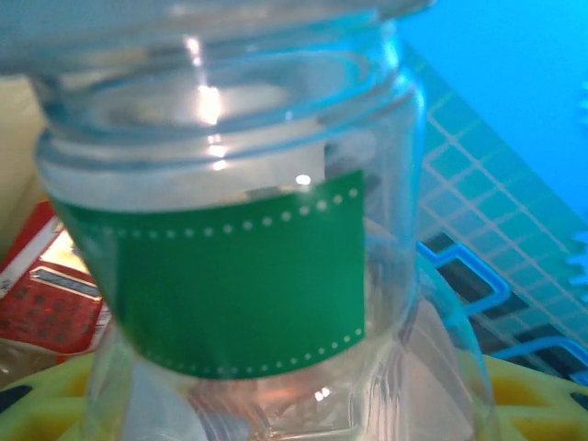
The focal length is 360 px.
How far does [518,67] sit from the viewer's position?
289mm

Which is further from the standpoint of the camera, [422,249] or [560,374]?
[560,374]

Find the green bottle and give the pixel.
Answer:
(239, 284)

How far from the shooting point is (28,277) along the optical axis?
0.606 ft

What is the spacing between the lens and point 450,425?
0.202ft

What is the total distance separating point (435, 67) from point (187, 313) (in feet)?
0.95

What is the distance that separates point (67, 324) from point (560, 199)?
1.413 feet

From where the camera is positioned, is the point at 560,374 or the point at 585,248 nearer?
the point at 585,248

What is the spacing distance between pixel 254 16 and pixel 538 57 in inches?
9.11

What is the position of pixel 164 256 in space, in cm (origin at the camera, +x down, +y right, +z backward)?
(1.2, -4.2, -11.7)

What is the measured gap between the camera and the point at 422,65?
303 millimetres

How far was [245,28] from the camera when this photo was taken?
0.662 feet

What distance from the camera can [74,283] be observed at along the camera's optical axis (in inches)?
7.60

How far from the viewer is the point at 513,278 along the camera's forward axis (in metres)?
0.43

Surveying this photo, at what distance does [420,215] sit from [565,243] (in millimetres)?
158

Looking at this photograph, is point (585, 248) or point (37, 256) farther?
point (585, 248)

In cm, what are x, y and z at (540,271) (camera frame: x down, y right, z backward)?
(6.1, 29.2, -41.9)

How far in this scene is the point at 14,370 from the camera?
0.618 ft
